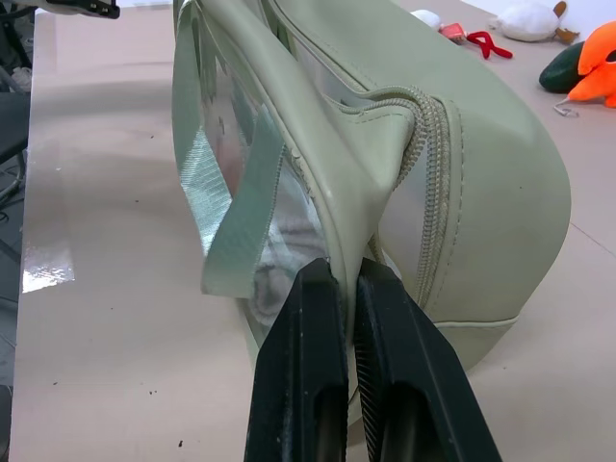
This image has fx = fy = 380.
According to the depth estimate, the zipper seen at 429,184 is 93 mm from the camera.
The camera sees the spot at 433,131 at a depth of 90 mm.
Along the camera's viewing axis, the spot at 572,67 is 453 mm out.
